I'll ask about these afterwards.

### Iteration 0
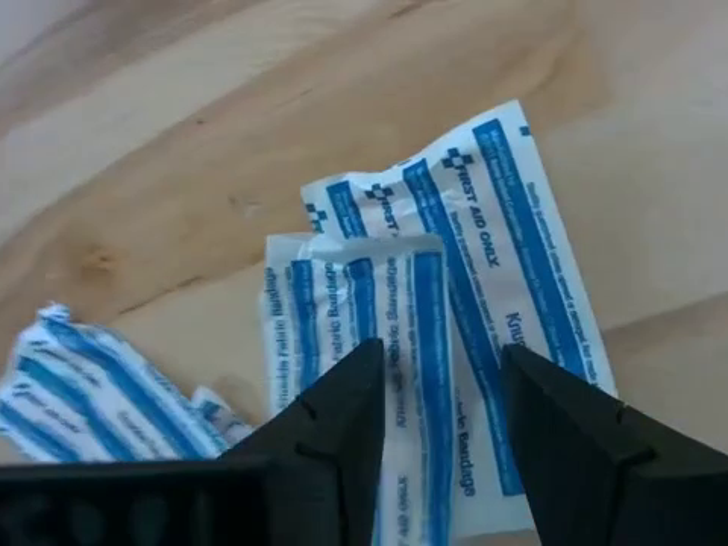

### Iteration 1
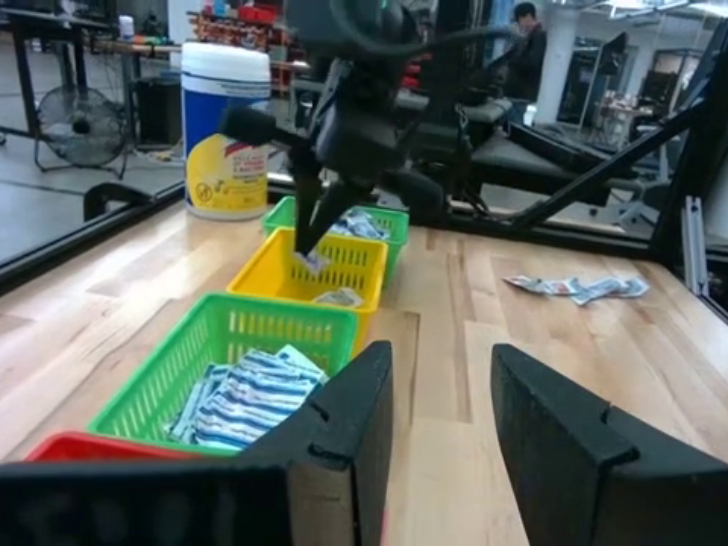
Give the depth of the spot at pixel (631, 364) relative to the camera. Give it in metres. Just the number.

0.46

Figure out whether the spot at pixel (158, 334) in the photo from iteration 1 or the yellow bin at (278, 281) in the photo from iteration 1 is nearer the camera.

spot at pixel (158, 334) in the photo from iteration 1

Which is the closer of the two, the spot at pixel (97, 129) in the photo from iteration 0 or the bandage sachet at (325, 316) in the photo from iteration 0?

bandage sachet at (325, 316) in the photo from iteration 0

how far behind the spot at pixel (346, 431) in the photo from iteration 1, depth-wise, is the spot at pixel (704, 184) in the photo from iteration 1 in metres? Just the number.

0.61

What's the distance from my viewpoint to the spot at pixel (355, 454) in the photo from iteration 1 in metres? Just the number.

0.06

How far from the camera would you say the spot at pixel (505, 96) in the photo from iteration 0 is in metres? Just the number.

0.10

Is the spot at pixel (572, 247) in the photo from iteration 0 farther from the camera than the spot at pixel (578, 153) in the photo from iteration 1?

No

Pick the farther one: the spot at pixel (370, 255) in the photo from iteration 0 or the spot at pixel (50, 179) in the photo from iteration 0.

spot at pixel (50, 179) in the photo from iteration 0

